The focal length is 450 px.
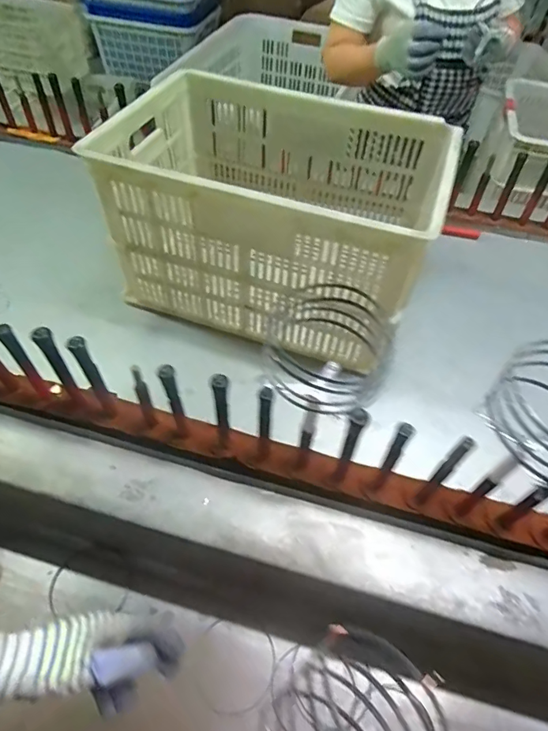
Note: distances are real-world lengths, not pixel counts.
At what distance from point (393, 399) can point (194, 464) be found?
1.393 feet

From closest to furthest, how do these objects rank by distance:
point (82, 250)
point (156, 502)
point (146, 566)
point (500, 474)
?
point (500, 474) < point (156, 502) < point (146, 566) < point (82, 250)

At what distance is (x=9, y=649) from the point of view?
1.160ft

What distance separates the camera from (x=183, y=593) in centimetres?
71.0

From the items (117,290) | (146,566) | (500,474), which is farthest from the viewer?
(117,290)

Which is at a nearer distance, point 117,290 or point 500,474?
point 500,474

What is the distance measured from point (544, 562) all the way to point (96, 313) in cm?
82.0

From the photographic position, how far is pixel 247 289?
0.682 metres

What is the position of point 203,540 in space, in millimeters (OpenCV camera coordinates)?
(-87, 217, 554)

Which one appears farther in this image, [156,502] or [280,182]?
[280,182]

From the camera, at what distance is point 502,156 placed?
106.8cm

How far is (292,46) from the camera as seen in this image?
2101mm

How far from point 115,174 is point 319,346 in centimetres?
37.7

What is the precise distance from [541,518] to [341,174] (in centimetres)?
63.1

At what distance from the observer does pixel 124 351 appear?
79.6 centimetres

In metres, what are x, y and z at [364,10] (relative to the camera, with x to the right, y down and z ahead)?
(0.226, -0.887, 1.121)

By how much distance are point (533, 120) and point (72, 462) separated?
147.3 centimetres

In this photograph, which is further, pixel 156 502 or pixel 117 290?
pixel 117 290

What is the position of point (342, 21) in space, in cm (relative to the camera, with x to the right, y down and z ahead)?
(17.8, -89.0, 116.0)

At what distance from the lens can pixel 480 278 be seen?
799mm

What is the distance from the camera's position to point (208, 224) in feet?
2.083

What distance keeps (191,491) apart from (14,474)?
0.788ft

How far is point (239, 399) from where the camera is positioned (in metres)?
0.710
